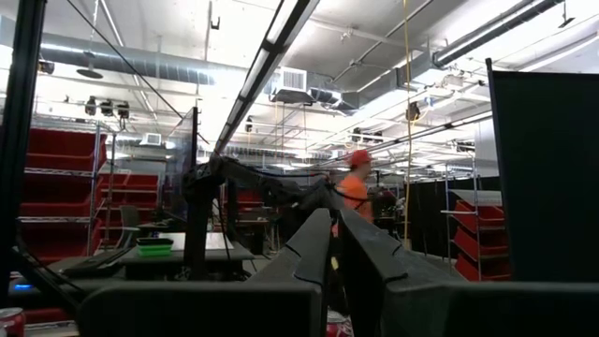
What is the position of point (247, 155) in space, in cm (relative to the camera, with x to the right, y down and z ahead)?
(-85.8, -21.2, 465.3)

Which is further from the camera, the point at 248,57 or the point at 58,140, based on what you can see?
the point at 248,57

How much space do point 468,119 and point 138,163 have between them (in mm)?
4377

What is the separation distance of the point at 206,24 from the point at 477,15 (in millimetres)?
2350

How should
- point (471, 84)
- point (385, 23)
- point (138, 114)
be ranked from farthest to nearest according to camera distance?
point (138, 114)
point (471, 84)
point (385, 23)

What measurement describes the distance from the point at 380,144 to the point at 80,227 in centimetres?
396.0

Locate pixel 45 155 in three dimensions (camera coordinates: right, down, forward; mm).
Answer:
(-1318, -70, 1523)

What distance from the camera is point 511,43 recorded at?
268.7 cm

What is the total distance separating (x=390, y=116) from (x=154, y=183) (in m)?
3.226

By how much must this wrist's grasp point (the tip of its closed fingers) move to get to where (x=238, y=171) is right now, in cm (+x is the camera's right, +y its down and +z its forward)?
(-15.2, -1.4, 54.7)

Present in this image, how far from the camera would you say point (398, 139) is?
4.589 m

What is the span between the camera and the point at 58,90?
3.673 metres

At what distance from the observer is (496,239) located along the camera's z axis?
9.547ft

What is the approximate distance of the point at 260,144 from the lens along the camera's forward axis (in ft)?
15.527

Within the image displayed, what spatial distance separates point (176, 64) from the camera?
2847mm

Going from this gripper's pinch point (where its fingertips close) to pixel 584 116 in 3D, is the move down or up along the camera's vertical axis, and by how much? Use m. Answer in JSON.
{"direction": "up", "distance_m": 0.155}

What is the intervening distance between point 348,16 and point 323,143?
7.670 feet

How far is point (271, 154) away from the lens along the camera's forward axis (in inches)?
186.33

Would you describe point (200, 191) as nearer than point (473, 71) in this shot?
Yes

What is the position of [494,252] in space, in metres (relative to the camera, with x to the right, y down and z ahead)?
(1.837, 0.793, 2.870)

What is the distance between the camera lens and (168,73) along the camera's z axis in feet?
9.404

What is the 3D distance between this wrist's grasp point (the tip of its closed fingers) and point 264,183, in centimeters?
49.9

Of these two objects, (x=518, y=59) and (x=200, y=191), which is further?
(x=518, y=59)

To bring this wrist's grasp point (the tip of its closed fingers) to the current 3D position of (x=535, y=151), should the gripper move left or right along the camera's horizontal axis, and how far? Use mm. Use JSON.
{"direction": "right", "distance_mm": 577}

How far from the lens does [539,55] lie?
280.1 centimetres

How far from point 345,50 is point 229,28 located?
115.0cm

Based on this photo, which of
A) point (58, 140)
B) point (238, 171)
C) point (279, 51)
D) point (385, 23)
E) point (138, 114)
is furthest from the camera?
point (138, 114)
